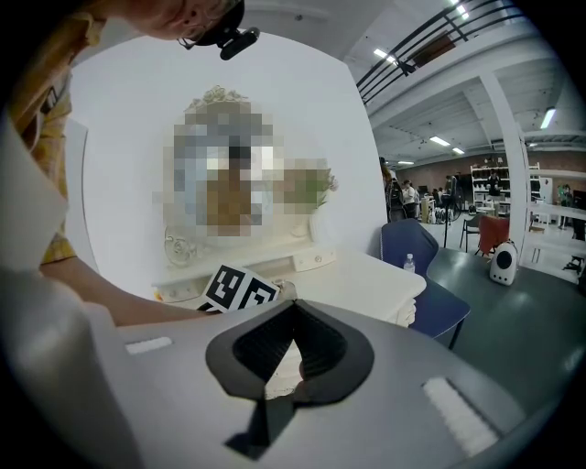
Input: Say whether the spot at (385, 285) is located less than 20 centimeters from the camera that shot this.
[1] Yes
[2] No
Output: [2] No
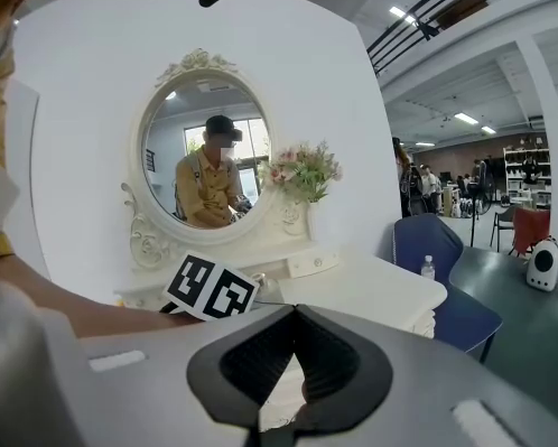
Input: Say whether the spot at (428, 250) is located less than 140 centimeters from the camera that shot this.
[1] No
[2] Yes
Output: [2] Yes
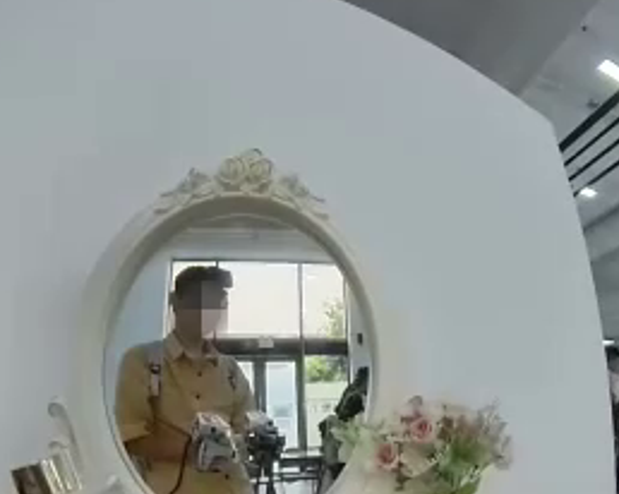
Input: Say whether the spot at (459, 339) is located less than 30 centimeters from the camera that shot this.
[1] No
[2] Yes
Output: [1] No
